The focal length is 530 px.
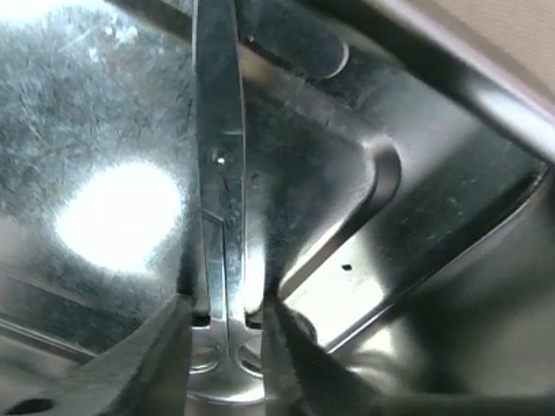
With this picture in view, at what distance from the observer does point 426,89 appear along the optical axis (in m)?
0.10

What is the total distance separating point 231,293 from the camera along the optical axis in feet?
0.47

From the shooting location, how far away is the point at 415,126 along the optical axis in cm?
10.8

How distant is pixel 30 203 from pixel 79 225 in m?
0.01

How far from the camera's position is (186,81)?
10.2 cm

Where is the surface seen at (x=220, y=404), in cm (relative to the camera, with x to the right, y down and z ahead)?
(-2.0, 6.7, 17.7)

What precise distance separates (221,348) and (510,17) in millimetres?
117

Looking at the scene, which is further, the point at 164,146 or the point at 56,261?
the point at 56,261

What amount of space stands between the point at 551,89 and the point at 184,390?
103 millimetres

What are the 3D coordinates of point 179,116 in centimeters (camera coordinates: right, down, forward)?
(-2.0, -1.8, 10.8)

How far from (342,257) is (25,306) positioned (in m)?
0.10

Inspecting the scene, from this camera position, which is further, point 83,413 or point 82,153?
point 82,153

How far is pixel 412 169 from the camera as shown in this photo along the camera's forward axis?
115 mm

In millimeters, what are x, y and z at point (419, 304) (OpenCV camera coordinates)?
(38, 26, 142)

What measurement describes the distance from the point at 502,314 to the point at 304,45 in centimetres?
7.6

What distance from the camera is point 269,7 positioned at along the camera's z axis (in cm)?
9.2

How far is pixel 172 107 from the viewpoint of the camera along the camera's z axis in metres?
0.11

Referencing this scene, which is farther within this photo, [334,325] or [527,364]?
[334,325]

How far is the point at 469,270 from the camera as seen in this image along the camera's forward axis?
130 mm

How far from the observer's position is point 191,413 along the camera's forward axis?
17.2 cm

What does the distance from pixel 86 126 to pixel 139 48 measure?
22 millimetres

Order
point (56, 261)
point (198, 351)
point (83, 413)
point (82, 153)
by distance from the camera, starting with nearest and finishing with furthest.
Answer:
point (83, 413)
point (82, 153)
point (56, 261)
point (198, 351)

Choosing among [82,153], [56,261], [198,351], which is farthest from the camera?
[198,351]
